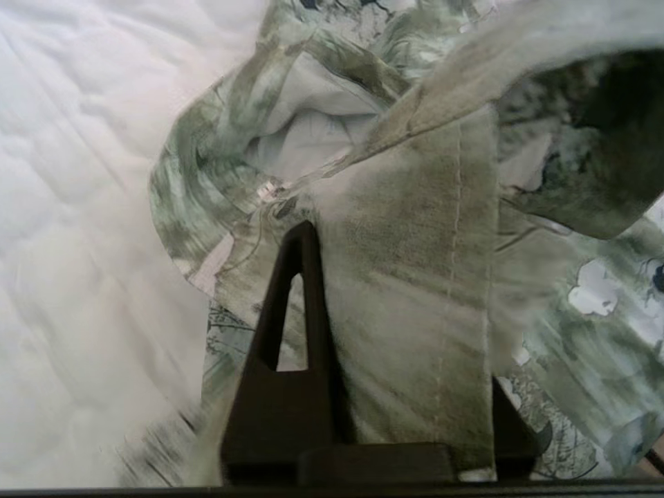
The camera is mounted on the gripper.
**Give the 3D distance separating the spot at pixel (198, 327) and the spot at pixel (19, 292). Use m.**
approximately 0.132 m

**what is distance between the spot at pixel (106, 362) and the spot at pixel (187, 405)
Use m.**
approximately 0.065 m

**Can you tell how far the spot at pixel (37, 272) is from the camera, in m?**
approximately 0.311 m

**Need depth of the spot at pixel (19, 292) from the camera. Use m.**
approximately 0.305 m

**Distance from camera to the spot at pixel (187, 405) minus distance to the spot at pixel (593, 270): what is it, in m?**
approximately -0.051 m

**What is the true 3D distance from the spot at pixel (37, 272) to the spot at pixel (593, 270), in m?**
approximately 0.418 m

